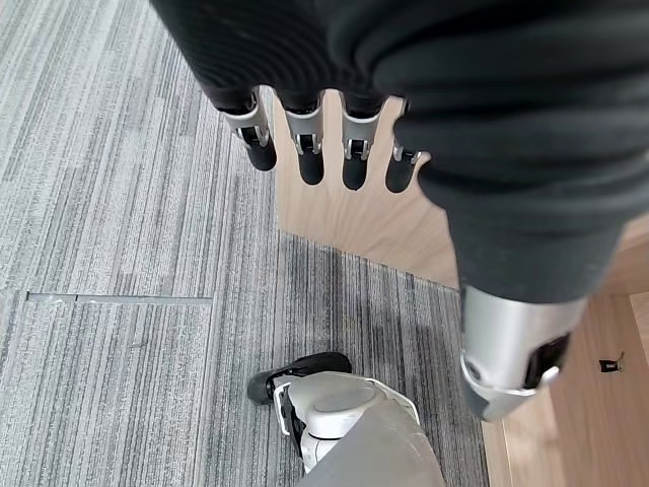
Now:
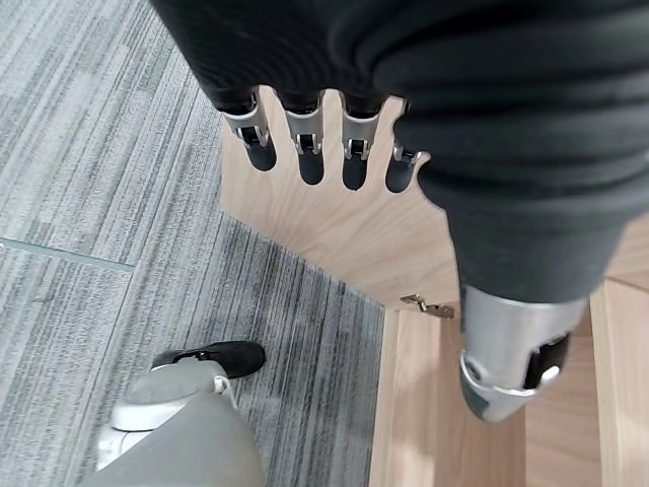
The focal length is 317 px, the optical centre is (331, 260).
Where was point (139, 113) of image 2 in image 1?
[186, 156]
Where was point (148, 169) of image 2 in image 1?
[205, 206]
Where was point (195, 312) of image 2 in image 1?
[274, 332]
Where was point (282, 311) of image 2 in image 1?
[356, 316]
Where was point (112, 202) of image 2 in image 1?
[180, 243]
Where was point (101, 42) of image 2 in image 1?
[140, 100]
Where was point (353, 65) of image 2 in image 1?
on the gripper
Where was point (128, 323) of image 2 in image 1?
[216, 353]
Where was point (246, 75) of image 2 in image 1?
on the gripper
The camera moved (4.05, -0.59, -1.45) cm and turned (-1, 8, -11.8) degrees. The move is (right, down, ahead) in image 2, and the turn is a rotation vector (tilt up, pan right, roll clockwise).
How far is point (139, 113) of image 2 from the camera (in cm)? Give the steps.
Match in image 1: (186, 156)
Lens distortion: small
With the camera's turn undone = (186, 156) rotated by (1, -8, 11.8) degrees = (155, 107)
Parallax in x = 155 − 139 = 16 px
Pixels from centre = 155 − 331 = -176 px
Depth = (focal length × move right − pixels from centre × move ahead) ÷ parallax = (317 × 4.05 − (-176) × (-1.45)) ÷ 16 = (1283.85 − 255.2) ÷ 16 = 1028.65 ÷ 16 = 64.3 cm
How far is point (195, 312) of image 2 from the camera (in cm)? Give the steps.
Match in image 1: (274, 332)
Lens distortion: small
With the camera's turn undone = (274, 332) rotated by (1, -8, 11.8) degrees = (214, 311)
Parallax in x = 214 − 195 = 19 px
Pixels from centre = 214 − 331 = -117 px
Depth = (focal length × move right − pixels from centre × move ahead) ÷ parallax = (317 × 4.05 − (-117) × (-1.45)) ÷ 19 = (1283.85 − 169.65) ÷ 19 = 1114.2 ÷ 19 = 58.6 cm
